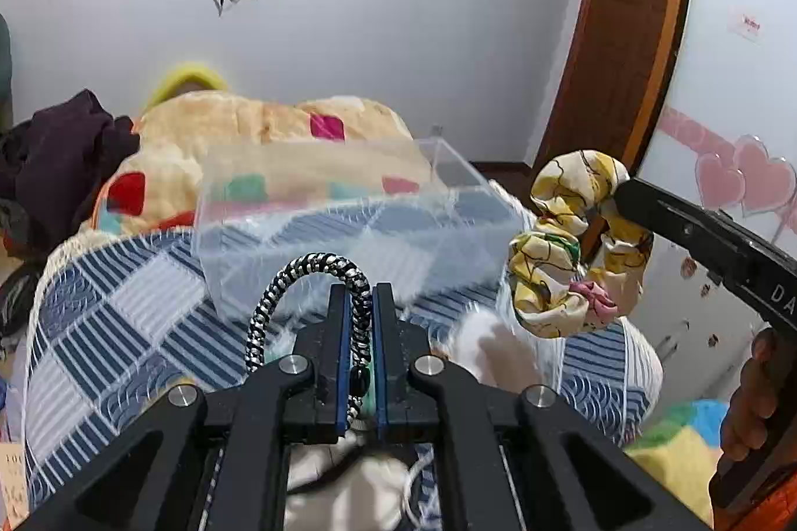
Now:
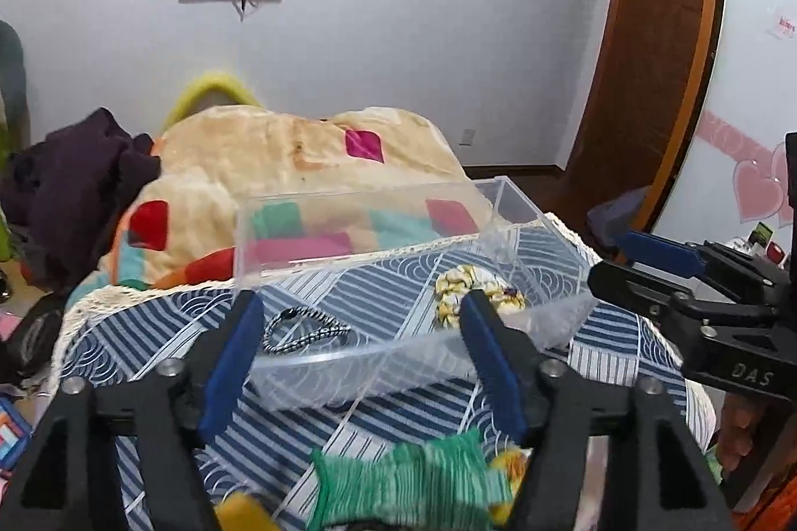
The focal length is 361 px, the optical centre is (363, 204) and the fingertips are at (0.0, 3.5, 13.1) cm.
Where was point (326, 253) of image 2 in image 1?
[284, 207]
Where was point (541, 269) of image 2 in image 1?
[476, 221]
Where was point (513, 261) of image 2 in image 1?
[449, 215]
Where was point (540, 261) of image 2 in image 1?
[475, 215]
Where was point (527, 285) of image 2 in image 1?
[459, 231]
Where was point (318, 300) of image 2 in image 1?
[270, 237]
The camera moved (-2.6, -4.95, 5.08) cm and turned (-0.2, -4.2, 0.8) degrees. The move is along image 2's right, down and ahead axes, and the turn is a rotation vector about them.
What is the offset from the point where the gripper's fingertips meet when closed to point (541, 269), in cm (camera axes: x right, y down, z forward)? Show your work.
Match in image 1: (476, 221)
Lens distortion: too large to triangulate
Depth by eye: about 29.1 cm
Right of the camera: about 16.0 cm
Down from the camera: about 5.7 cm
Offset = (right, down, depth) - fingertips = (16.0, 5.7, 29.1) - (0.0, 3.5, 13.1) = (16.0, 2.2, 16.0) cm
If I closed now, would that point be between the fingertips? no
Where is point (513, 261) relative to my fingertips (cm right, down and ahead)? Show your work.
Match in image 1: (449, 215)
Lens distortion: too large to triangulate
Depth by eye: about 33.5 cm
Right of the camera: about 14.9 cm
Down from the camera: about 5.7 cm
Offset = (right, down, depth) - fingertips = (14.9, 5.7, 33.5) - (0.0, 3.5, 13.1) = (14.9, 2.2, 20.4) cm
If I closed now, would that point be between the fingertips? no
